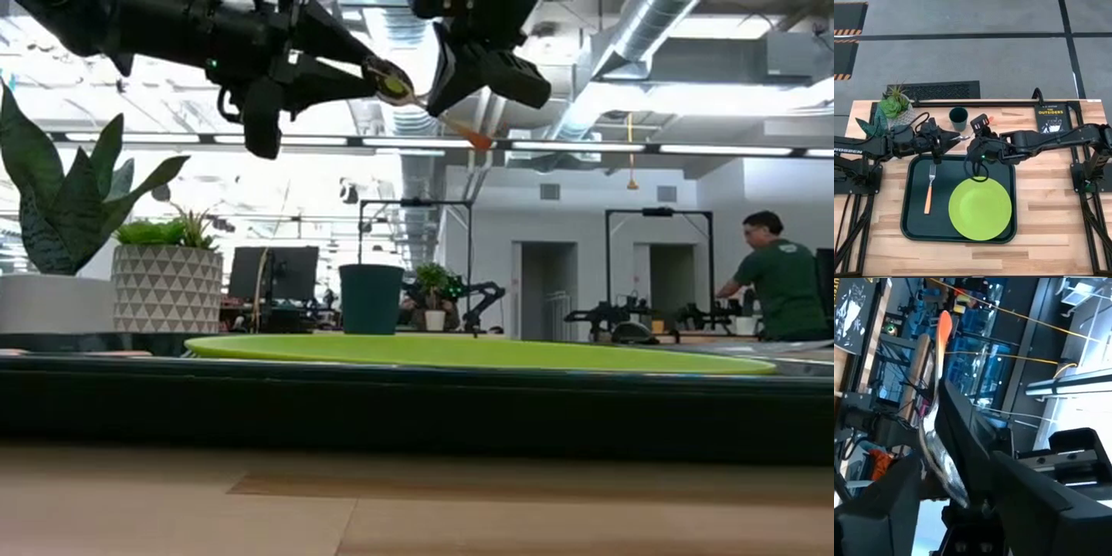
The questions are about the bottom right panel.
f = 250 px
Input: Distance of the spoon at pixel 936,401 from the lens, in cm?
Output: approximately 15.7 centimeters
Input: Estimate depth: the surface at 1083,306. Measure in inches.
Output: approximately 178.5 inches
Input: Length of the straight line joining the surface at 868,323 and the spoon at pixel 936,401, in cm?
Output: approximately 53.9 centimeters
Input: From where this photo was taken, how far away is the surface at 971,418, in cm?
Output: approximately 17.5 centimeters
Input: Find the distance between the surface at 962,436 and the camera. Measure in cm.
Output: approximately 16.3 centimeters
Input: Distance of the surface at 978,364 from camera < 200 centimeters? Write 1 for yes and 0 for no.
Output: 0
